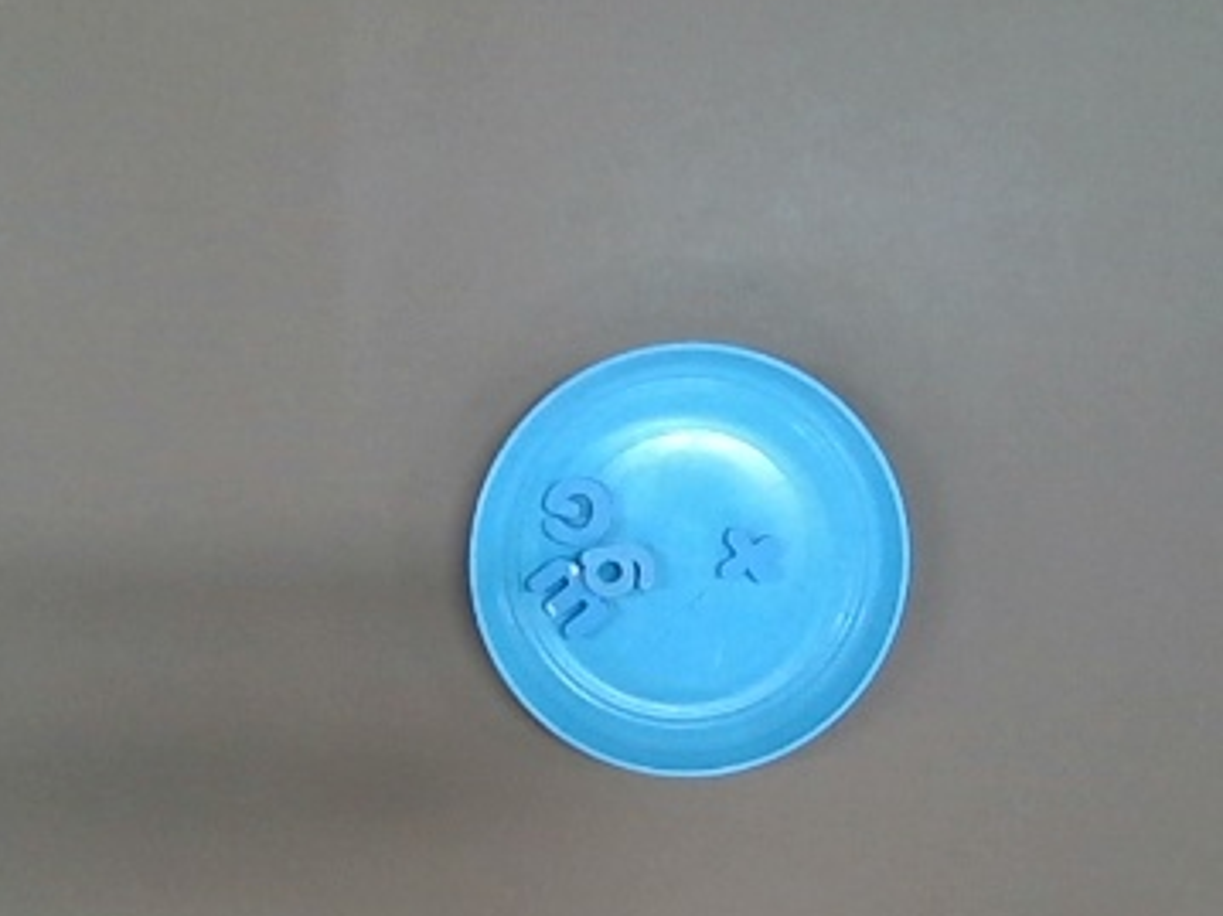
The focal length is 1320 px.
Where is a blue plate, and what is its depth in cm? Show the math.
Pixel: (689, 563)
Edge pixels: (471, 558), (907, 558)
Span in pixels = 907 - 471 = 436 px
Actual span ~ 19.7 cm
Depth = focal length * actual span / span in pixels = 1320 * 19.7 / 436 = 59.6 cm
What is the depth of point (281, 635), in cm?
62.7
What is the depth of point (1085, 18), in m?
0.57
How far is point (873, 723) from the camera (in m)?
0.63
